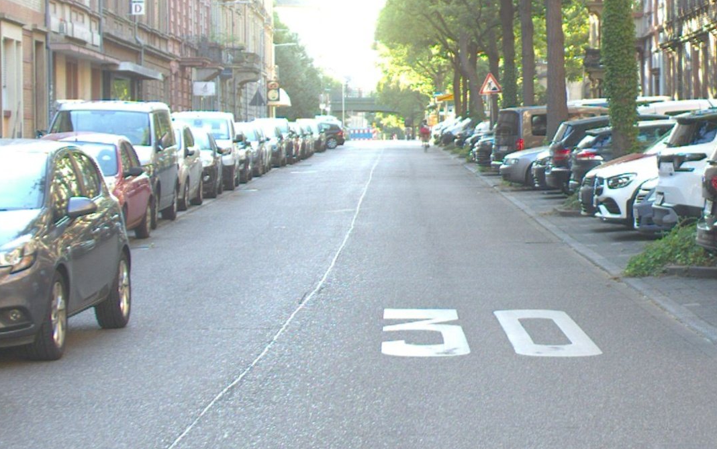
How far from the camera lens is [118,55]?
67005 mm

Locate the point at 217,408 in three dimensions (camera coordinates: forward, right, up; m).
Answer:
(13.06, -0.79, -1.03)

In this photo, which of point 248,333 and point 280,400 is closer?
point 280,400

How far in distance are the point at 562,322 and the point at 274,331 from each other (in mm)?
2355

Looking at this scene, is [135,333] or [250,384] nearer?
[250,384]

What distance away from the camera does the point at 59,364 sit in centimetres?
1546

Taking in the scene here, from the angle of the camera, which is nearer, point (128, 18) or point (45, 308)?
point (45, 308)

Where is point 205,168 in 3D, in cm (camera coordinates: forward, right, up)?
(4219, -279, 102)

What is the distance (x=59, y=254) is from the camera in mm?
15269

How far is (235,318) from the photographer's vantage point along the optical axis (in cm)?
1883

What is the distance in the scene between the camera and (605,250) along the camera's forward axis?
28.4m

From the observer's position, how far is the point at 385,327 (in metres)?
17.9

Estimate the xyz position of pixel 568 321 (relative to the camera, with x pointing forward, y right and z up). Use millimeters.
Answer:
(18497, 1692, -775)

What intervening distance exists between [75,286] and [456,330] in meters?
3.44

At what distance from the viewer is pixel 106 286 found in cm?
1650

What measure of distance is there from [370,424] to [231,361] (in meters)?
3.23

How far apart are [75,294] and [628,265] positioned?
1066cm

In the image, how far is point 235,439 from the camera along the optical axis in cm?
1163

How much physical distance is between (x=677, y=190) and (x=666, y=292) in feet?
15.2

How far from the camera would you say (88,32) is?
64.1m

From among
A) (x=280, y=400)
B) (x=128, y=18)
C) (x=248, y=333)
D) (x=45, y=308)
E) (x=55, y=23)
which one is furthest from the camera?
(x=128, y=18)

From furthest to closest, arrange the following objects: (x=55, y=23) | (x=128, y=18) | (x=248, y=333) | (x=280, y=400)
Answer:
(x=128, y=18) > (x=55, y=23) > (x=248, y=333) > (x=280, y=400)

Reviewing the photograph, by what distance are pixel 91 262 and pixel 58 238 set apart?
0.51 m
